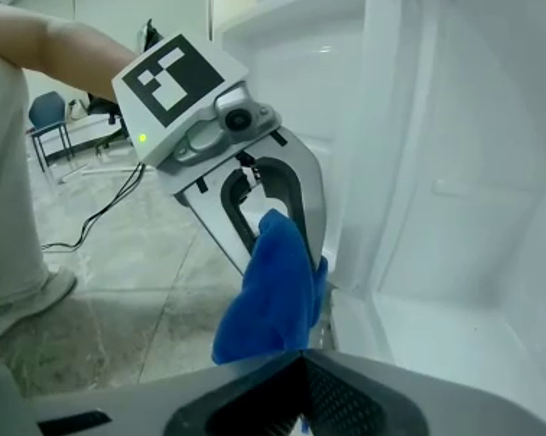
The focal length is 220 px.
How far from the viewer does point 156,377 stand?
225 mm

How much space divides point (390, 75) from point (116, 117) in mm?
2651

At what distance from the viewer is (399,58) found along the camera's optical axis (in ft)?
0.438

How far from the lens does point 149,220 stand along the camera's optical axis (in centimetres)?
59.2

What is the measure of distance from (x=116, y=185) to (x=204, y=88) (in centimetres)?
103.7

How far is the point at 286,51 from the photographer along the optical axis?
0.817ft

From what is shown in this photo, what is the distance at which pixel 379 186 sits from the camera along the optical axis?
191 mm

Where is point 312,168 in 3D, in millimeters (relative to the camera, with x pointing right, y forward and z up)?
(29, 162, 38)

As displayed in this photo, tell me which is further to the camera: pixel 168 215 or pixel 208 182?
pixel 168 215

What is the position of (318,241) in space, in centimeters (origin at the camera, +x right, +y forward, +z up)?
(3.3, 15.3, -1.7)

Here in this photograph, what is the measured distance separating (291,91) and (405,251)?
0.242 m

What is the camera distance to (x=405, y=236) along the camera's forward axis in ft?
0.615

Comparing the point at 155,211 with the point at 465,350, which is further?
the point at 155,211

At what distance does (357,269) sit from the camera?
0.247m

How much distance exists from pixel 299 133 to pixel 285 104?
49 mm

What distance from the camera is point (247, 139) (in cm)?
16.1

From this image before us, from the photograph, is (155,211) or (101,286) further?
(155,211)

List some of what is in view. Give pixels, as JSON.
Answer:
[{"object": "cloth", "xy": [270, 292]}]
